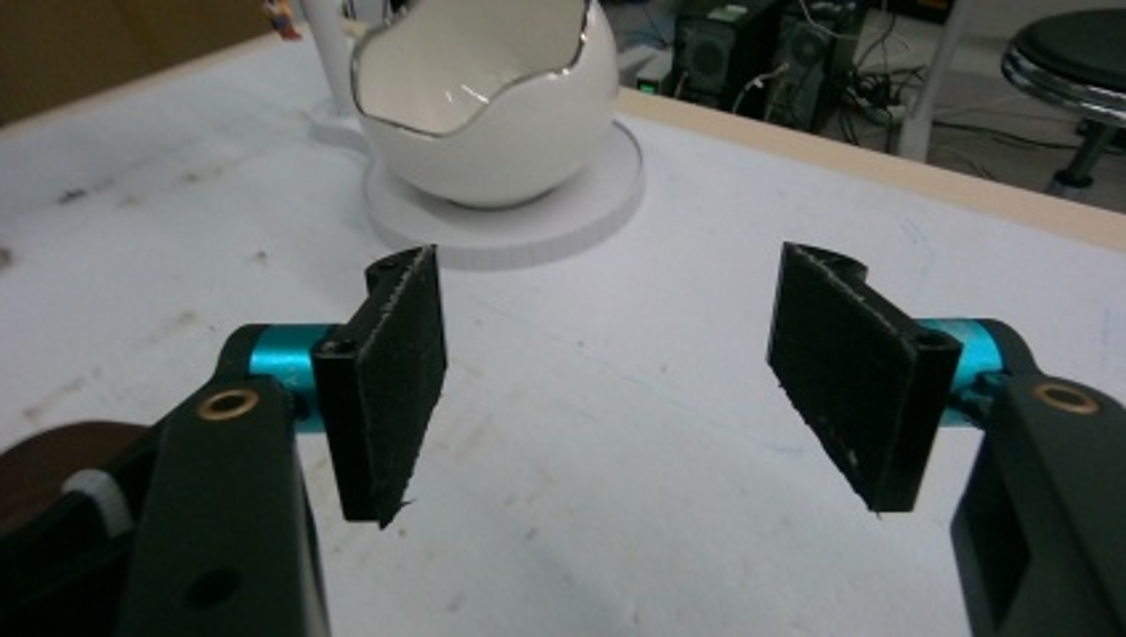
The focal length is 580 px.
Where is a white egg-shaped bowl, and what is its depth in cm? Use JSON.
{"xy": [487, 72], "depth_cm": 34.0}
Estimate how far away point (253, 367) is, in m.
0.081
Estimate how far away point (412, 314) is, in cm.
9.3
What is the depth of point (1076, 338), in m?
0.240
